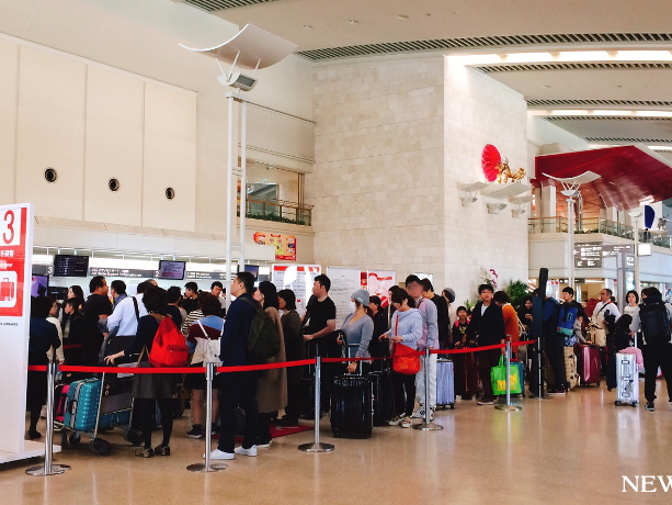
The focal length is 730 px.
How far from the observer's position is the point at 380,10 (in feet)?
53.2

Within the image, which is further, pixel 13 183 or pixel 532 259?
pixel 532 259

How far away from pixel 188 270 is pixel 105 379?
30.8 ft

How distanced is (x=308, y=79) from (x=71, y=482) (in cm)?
1762

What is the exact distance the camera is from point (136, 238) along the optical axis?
14.8m

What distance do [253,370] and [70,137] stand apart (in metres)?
10.3

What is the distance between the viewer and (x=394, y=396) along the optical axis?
7.99m

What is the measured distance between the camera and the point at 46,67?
14318 millimetres

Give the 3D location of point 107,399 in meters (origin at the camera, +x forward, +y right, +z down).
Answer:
(6.52, -2.04, 1.31)

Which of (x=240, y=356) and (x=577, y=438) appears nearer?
(x=240, y=356)

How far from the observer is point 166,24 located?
16.9 m

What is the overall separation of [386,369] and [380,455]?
6.40 feet

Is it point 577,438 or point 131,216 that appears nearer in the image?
point 577,438

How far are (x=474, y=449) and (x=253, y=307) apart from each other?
2.37 meters

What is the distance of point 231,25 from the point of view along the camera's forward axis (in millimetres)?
18584

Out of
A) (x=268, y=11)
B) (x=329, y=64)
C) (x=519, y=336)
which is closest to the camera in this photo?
(x=519, y=336)

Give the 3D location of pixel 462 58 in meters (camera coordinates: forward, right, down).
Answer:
(20.27, 3.51, -5.39)

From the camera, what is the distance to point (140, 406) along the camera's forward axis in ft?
21.2

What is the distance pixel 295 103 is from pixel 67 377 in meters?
14.2

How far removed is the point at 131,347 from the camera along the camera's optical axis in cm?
688

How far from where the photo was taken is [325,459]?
6153 millimetres

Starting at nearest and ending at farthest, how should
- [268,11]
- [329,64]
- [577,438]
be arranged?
[577,438] < [268,11] < [329,64]

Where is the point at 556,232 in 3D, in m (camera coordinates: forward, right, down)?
(24.08, 7.30, -0.67)
